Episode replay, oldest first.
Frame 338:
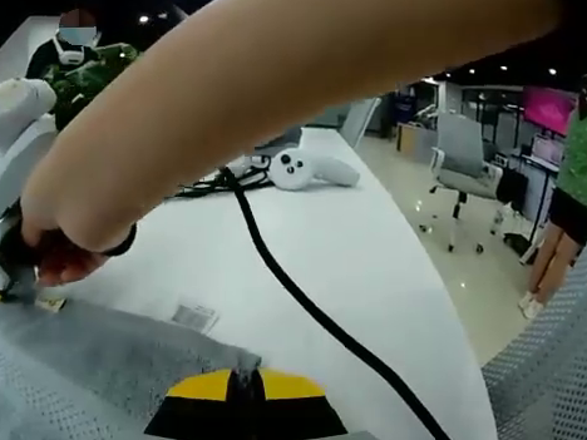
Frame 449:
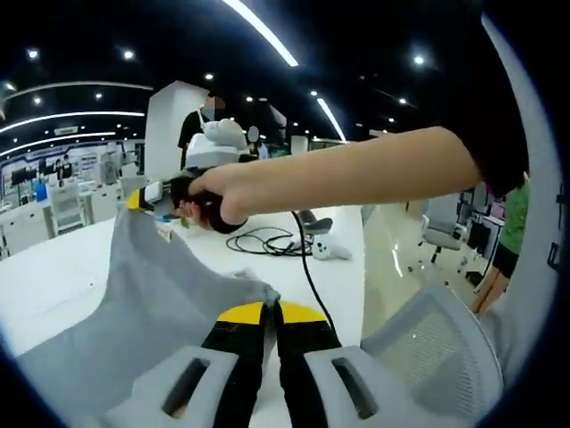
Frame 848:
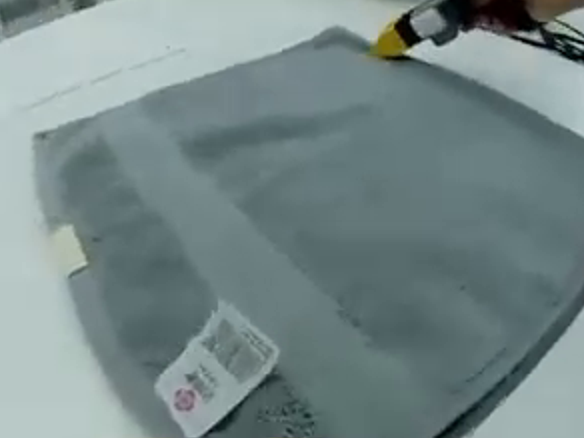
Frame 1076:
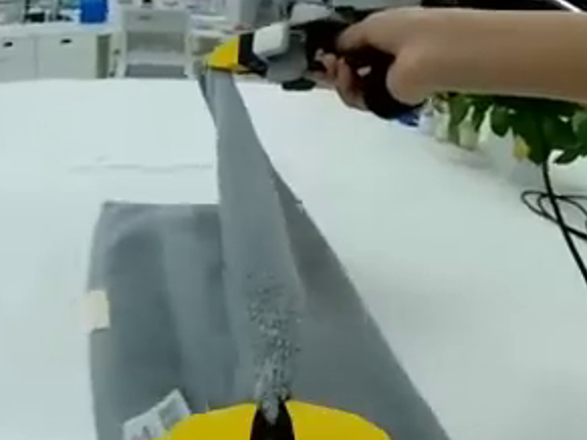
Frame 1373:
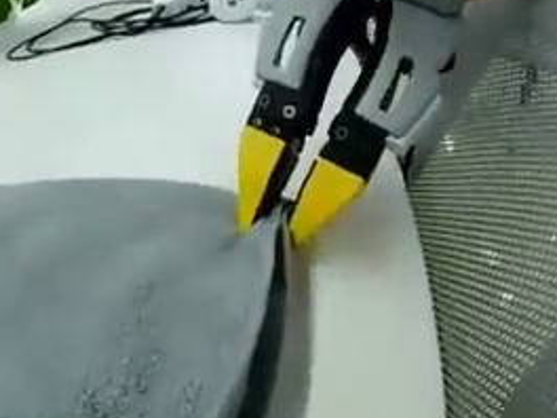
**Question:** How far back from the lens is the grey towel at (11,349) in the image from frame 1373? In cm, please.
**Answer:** 13.7

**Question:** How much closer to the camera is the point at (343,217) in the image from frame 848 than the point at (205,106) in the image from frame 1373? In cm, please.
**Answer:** 10.0

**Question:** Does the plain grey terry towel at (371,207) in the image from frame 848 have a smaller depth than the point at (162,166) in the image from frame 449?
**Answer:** Yes

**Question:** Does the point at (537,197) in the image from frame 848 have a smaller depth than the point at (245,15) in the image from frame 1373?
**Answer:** Yes

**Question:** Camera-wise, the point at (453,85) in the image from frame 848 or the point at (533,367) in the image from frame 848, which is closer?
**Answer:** point at (533,367) in the image from frame 848

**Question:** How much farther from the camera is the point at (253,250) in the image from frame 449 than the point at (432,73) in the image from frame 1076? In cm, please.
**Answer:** 37.6

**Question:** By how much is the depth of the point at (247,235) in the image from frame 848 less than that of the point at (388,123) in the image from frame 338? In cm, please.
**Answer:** 564.9

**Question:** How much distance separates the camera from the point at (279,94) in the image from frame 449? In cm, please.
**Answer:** 358.9

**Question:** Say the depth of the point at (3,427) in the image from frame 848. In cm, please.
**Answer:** 13.6

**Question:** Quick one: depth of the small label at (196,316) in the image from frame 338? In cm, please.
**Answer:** 15.1

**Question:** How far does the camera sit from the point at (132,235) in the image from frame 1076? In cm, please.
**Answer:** 39.2

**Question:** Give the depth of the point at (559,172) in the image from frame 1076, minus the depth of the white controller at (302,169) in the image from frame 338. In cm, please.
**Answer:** 51.7

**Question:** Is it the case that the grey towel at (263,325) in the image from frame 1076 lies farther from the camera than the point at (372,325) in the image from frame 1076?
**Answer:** No

